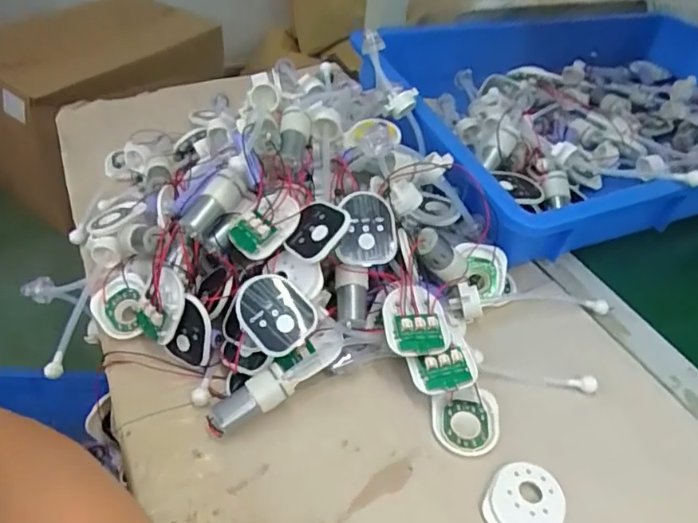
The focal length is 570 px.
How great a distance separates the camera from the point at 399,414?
1.422 ft

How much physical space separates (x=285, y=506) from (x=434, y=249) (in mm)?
223

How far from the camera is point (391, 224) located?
0.46 metres

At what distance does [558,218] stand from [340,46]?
2251mm

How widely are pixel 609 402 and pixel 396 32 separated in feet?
1.73

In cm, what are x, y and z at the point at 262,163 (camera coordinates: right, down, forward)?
(-7.3, -8.2, 47.2)

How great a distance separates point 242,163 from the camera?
437 mm

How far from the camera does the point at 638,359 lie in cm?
50.2

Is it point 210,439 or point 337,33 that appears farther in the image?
point 337,33

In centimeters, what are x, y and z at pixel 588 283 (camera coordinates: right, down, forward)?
(22.6, 2.1, 55.2)

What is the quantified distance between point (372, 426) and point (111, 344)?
0.23m

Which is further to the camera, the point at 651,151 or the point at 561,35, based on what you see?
the point at 561,35

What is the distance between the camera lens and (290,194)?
0.46m

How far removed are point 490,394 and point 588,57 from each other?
637mm

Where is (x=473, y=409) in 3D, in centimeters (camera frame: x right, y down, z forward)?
(9.4, 11.3, 43.8)

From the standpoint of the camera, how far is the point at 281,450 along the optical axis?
1.325 ft

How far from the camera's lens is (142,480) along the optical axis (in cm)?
38.8

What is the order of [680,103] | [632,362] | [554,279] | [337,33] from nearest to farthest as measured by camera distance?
[632,362] → [554,279] → [680,103] → [337,33]

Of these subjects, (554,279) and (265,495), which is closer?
(265,495)

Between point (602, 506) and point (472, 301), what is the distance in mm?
176

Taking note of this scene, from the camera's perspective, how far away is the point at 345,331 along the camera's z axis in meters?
0.45

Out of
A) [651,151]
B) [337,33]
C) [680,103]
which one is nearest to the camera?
[651,151]

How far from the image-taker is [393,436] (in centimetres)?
42.1
